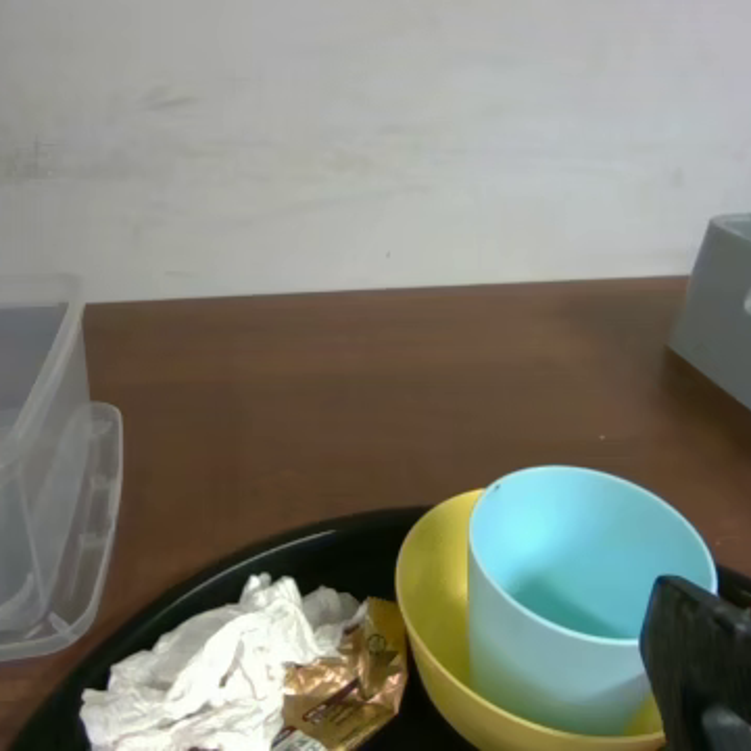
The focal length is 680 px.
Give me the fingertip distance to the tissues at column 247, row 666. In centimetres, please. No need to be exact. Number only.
16

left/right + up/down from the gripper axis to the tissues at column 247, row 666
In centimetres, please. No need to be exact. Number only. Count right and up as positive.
-3, -13

